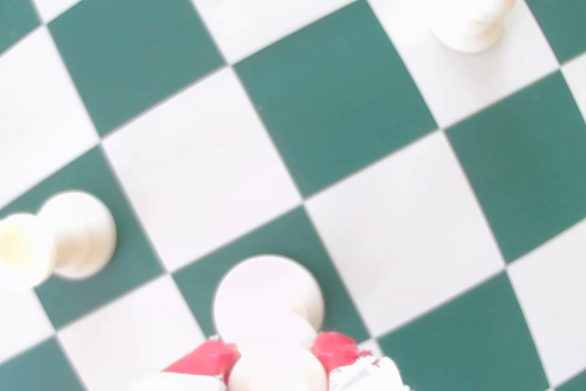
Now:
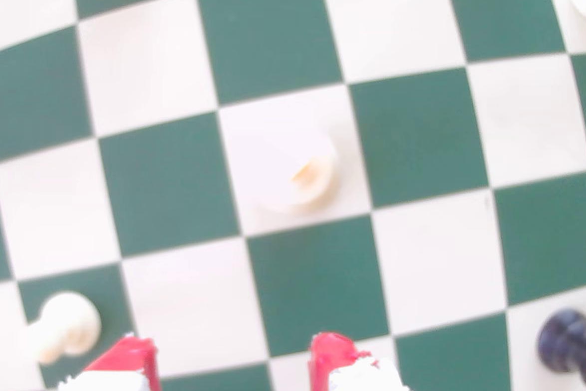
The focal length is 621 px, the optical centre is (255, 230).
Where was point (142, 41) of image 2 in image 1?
[128, 348]
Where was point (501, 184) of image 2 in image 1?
[563, 380]
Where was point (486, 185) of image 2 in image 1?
[546, 386]
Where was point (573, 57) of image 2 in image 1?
out of view
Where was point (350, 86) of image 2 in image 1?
[377, 341]
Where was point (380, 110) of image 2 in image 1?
[417, 356]
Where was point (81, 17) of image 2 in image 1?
[51, 331]
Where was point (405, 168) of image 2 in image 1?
out of view
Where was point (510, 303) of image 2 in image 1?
out of view
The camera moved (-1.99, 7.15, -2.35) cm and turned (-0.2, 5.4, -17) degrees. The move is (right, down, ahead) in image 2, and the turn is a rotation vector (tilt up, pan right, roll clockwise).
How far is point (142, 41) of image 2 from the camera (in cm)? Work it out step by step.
Same point in image 1: (128, 348)
Lens distortion: too large to triangulate
Depth by eye ≈ 17.0 cm
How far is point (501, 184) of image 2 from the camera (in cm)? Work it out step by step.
Same point in image 1: (563, 380)
Lens distortion: too large to triangulate
Depth by eye ≈ 16.8 cm
